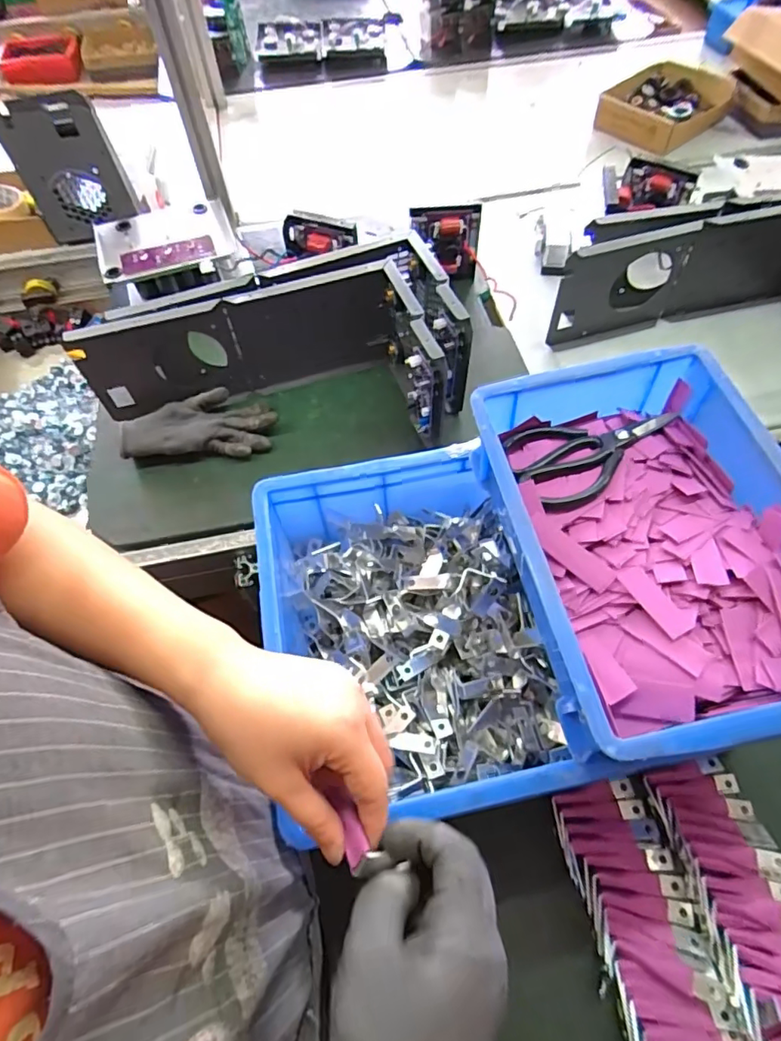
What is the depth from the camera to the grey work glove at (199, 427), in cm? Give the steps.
Edge pixels: (121, 423), (276, 423)
Physical size across the view ≈ 19.9 cm
Size in the image = 276 − 121 = 155 px
Focal length ≈ 540 px
Depth = focal length × physical size / size in the image = 540 × 19.9 / 155 = 69.3 cm
